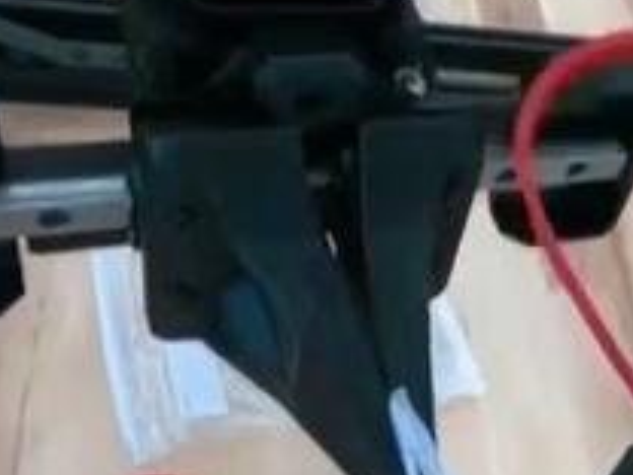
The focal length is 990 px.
What's the 3D distance the spot at <372, 50> to the spot at <607, 260> in cm?
32.1cm.
From where this photo was taken, how far away is the spot at <372, 50> in cm?
22.5cm.
Estimate depth: the spot at <424, 220>. Give it in cm.
20.6cm.
how far apart the spot at <406, 38> and the spot at <424, 220>
Give it in cm.
4.6cm.
Which is closer to the camera if you compare the spot at <467, 299> and the spot at <406, 38>?
The spot at <406, 38>.
